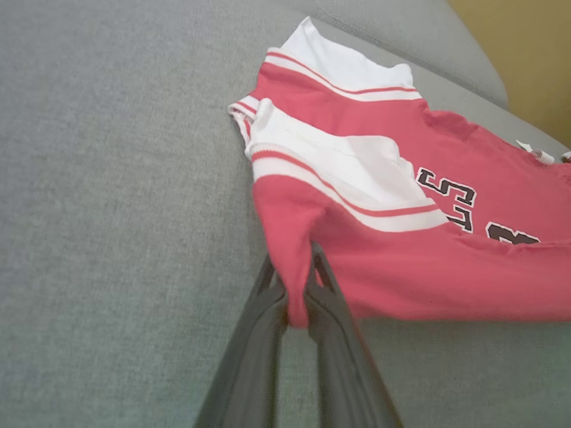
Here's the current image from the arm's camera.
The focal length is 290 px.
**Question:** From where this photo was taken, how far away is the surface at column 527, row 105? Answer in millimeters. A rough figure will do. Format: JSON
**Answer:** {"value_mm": 677}

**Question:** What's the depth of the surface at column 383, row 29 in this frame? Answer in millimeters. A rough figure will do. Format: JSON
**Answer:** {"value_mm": 552}

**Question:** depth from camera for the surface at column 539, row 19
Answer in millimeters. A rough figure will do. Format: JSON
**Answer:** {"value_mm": 691}

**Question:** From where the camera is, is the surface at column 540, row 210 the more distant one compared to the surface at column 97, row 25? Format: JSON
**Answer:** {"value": true}

